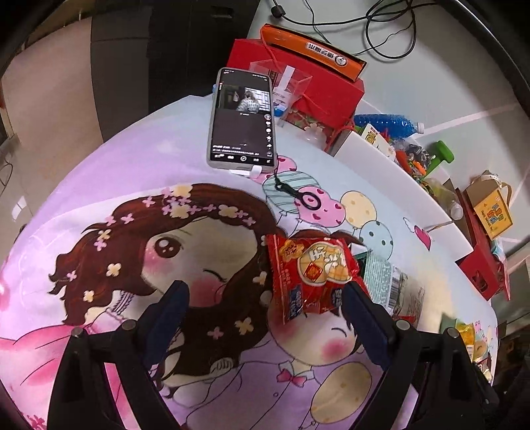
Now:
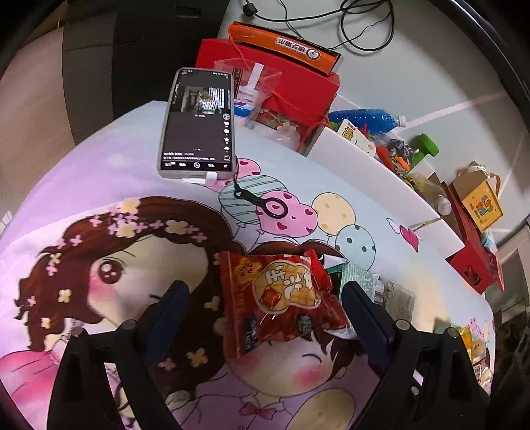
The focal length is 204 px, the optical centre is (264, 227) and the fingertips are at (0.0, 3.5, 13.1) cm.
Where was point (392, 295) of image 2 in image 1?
[406, 284]
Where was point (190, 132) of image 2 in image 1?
[236, 128]
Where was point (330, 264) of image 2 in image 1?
[356, 251]
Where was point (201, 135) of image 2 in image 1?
[246, 132]
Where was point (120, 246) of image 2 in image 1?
[175, 225]
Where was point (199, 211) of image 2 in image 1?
[247, 199]
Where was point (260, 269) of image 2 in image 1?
[303, 249]
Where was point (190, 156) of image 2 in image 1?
[237, 150]
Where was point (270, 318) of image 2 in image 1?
[312, 289]
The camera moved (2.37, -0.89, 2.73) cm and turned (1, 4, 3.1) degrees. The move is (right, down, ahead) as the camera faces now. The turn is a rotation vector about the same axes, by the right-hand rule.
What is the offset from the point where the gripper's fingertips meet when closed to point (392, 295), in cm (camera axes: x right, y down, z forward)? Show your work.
In image 1: (406, 284)
Lens distortion: too large to triangulate
Estimated depth ≈ 17.2 cm
Right of the camera ≈ 13.3 cm
Down from the camera ≈ 7.0 cm
Offset = (right, down, depth) - fingertips = (13.3, 7.0, 17.2) - (0.0, 3.5, 13.1) = (13.3, 3.5, 4.1) cm
Between the fingers? no
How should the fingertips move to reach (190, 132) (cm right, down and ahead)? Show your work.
In image 1: (236, 128)
Lens distortion: too large to triangulate
Estimated depth ≈ 18.4 cm
Right of the camera ≈ -7.6 cm
Down from the camera ≈ -9.9 cm
Offset = (right, down, depth) - fingertips = (-7.6, -9.9, 18.4) - (0.0, 3.5, 13.1) = (-7.6, -13.4, 5.3) cm
Between the fingers? no
